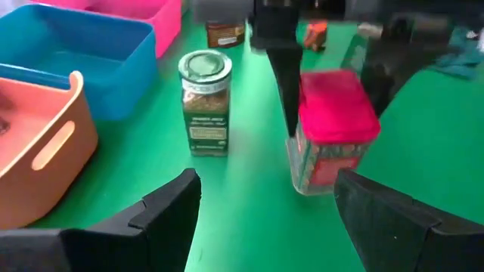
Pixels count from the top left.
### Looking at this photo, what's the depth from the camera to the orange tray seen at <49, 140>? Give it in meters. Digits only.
0.19

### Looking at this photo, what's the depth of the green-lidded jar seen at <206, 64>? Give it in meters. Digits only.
0.21

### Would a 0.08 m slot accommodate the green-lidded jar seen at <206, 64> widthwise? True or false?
true

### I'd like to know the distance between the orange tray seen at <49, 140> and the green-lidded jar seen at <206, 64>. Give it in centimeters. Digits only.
14

